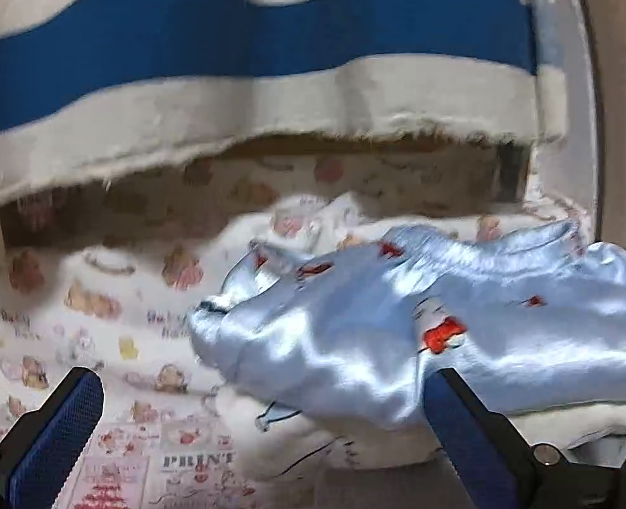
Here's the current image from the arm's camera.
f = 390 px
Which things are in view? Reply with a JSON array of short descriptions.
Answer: ["shiny light blue fabric with red details", "white fabric with dark line markings", "surface covered in a cartoon print", "blue and off-white striped cloth", "two gripper fingers with blue pads"]
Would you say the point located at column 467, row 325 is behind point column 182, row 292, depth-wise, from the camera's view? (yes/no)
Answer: No
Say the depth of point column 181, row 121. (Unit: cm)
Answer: Roughly 19.4cm
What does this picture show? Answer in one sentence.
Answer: A robot gripper's two fingers reach toward a shiny light blue piece of fabric with small red details, which lies on white cloth near a surface covered in a cartoon print, with a blue and off-white striped cloth hanging above.
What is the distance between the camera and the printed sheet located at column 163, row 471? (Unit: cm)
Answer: Roughly 22.7cm
